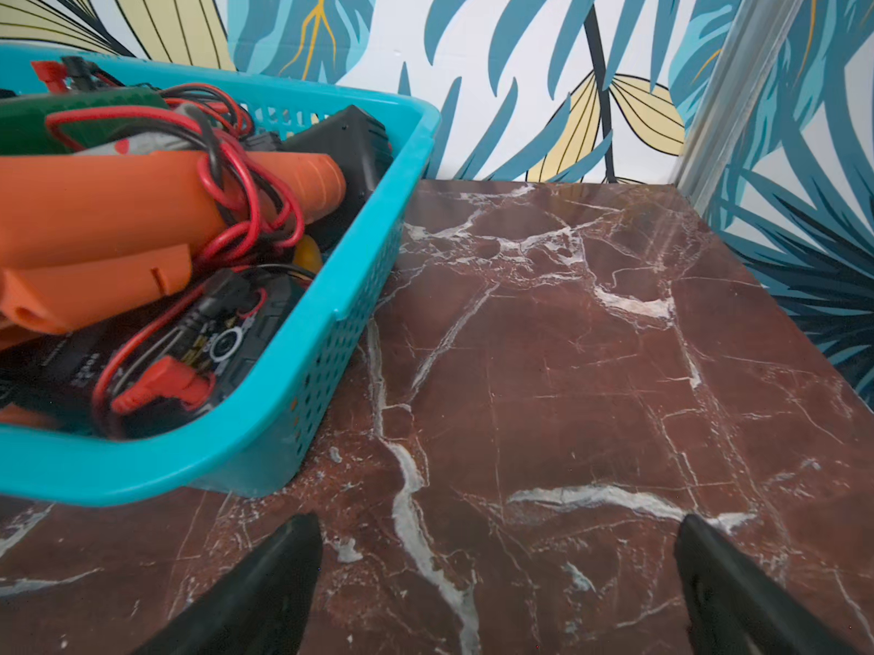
Q: To aim at the black multimeter @ (215,340), must I shift up or down in what my camera sees?
a: down
b: up
A: b
Q: How far would the fingers have to move in a straight line to touch the orange multimeter @ (90,227)?
a: 262 mm
b: 136 mm
c: 503 mm
A: b
Q: Lateral offset, tool tip to the black multimeter @ (215,340)?
a: 104 mm right
b: 104 mm left
A: b
Q: how much further does the gripper need to advance to be level with the black multimeter @ (215,340)
a: 37 mm
b: 56 mm
A: b
